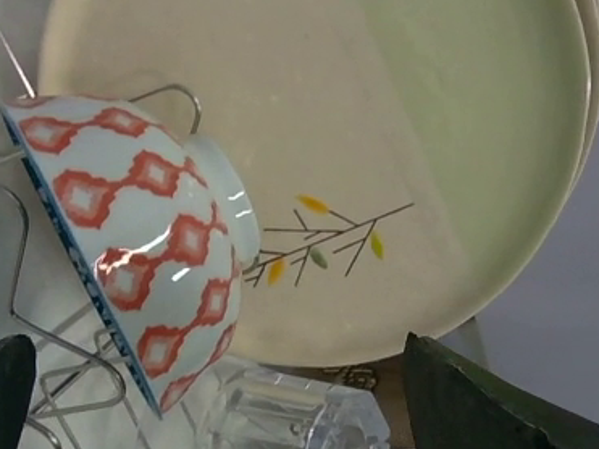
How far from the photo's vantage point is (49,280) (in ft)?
0.890

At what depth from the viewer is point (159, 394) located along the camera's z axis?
17.6 cm

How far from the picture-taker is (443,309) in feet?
0.858

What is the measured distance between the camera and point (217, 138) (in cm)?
23.8

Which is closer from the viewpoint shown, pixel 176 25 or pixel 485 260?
pixel 176 25

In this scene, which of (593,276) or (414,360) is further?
(593,276)

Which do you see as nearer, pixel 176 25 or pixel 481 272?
pixel 176 25

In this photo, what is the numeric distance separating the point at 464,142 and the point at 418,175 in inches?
0.77

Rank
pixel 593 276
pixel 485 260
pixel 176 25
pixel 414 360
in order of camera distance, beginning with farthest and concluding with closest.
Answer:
pixel 593 276 → pixel 485 260 → pixel 176 25 → pixel 414 360

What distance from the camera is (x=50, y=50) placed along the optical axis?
0.232m

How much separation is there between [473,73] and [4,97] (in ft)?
0.621

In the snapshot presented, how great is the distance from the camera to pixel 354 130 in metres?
0.237

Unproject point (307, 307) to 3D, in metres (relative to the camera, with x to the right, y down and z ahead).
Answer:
(0.003, 0.036, 0.267)

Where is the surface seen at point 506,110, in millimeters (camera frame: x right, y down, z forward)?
(73, -40, 233)

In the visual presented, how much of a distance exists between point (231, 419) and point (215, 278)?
0.108 meters

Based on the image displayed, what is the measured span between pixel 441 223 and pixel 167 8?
12.8 centimetres

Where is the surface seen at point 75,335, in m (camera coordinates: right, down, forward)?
(-0.103, 0.051, 0.280)

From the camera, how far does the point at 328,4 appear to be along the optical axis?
0.219m

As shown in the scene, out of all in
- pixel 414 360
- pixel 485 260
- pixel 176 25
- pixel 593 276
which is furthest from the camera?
pixel 593 276

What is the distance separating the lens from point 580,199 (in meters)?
0.524

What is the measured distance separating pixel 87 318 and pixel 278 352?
3.58 inches

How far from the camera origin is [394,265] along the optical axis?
257 mm

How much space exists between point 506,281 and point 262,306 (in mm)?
99
